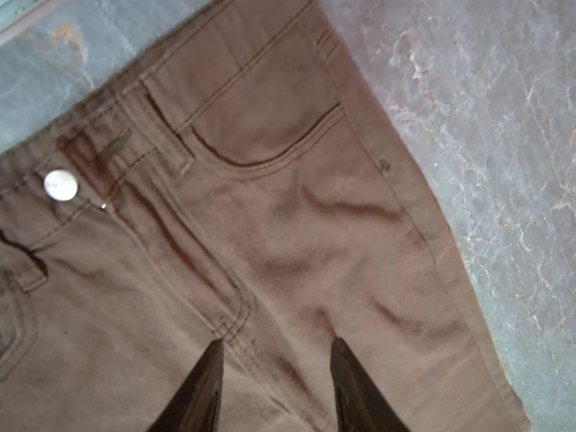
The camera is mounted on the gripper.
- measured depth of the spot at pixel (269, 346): 20.6 centimetres
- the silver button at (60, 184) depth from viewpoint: 13.6 centimetres
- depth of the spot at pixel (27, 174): 13.4 centimetres
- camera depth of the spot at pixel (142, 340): 18.0 centimetres
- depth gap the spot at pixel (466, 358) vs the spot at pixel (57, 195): 16.8 centimetres
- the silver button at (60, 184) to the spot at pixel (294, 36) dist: 17.3 centimetres
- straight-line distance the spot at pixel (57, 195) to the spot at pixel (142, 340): 11.2 centimetres
